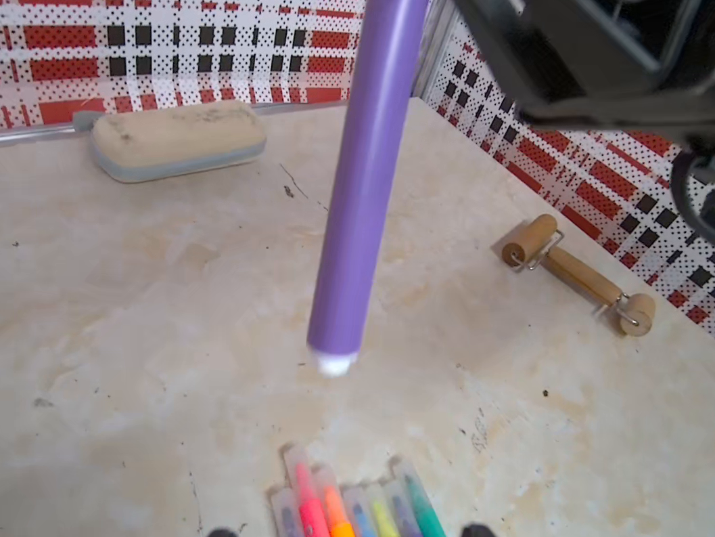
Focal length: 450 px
> Say the depth of the surface at x=590, y=387. (Unit: meters)
~0.455 m
> What's the depth of the surface at x=283, y=505 in this frame in meters?
~0.288 m
> Distance between the surface at x=204, y=174 and the surface at x=590, y=387 please
(Unit: meters)
~0.454 m
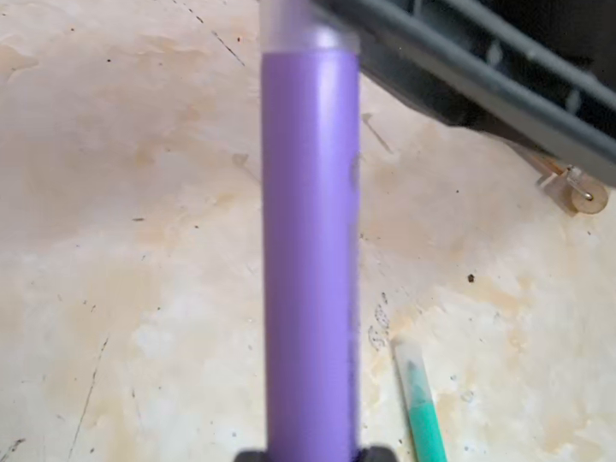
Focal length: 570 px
> Say the depth of the surface at x=112, y=346. (Unit: meters)
~0.296 m
> What's the depth of the surface at x=328, y=53 in this frame in meters?
~0.074 m
> Distance between the surface at x=545, y=450 and the surface at x=52, y=246 please
(Unit: meters)
~0.307 m
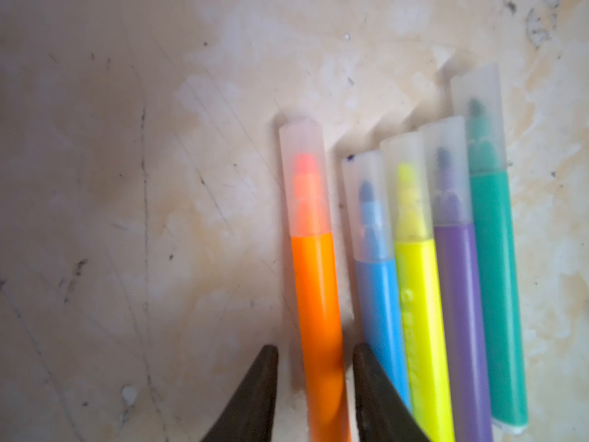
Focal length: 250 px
> Say the depth of the surface at x=106, y=425. (Unit: meters)
~0.099 m
> What's the depth of the surface at x=402, y=357 in this frame in meters?
~0.089 m
> Distance between the surface at x=106, y=425 and the surface at x=307, y=223 please
(Unit: meters)
~0.103 m
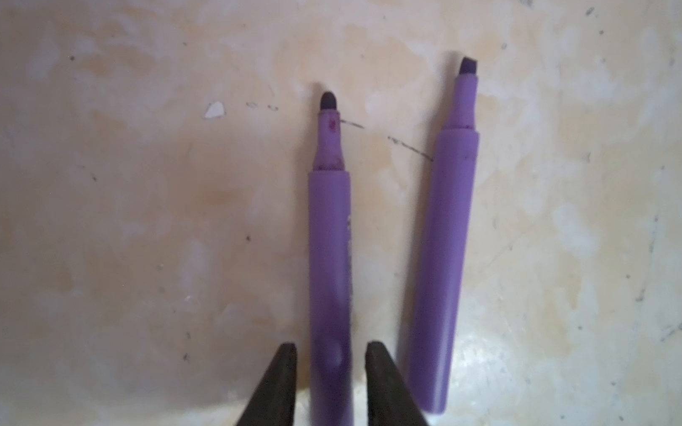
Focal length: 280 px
> Say the depth of the surface at x=479, y=319. (Unit: meters)
~0.118 m
> What's the depth of the surface at x=305, y=323 in this frame in meters?
~0.108 m
> Distance between the surface at x=190, y=4 and the surface at x=593, y=79 please
(Unit: meters)
~0.161 m
